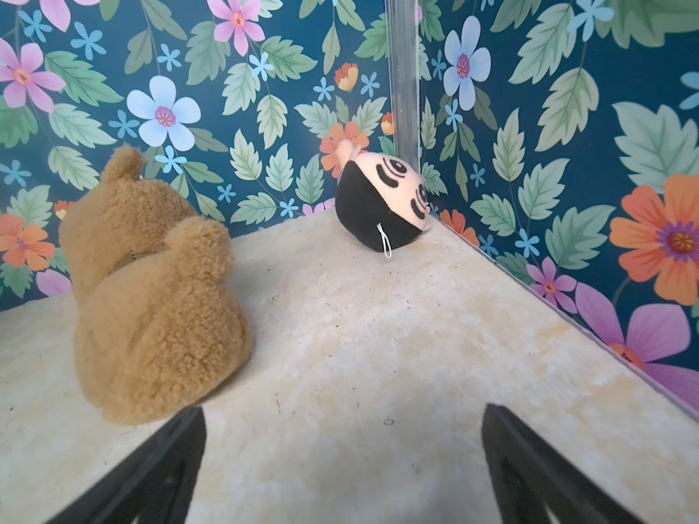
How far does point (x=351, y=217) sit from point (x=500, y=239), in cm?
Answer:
19.5
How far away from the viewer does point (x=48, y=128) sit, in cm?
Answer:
35.3
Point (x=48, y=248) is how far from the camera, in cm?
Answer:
41.5
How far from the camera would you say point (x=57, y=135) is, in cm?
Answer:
35.9
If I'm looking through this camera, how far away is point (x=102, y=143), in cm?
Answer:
37.6
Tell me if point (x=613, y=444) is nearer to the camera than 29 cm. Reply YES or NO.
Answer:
YES
